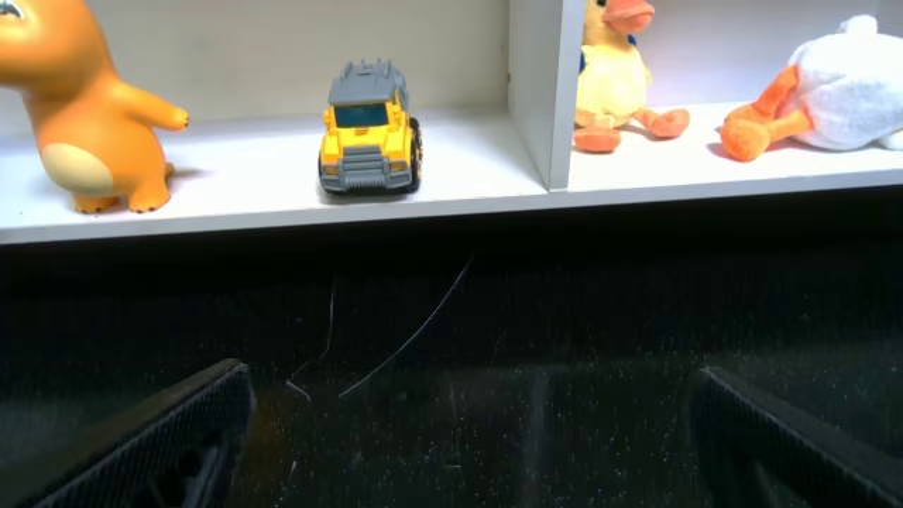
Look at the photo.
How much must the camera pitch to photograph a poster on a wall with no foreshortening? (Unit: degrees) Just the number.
36
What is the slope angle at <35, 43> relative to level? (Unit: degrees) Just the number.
86
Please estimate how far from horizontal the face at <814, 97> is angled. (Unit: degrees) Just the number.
84
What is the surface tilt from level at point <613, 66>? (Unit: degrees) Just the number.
57
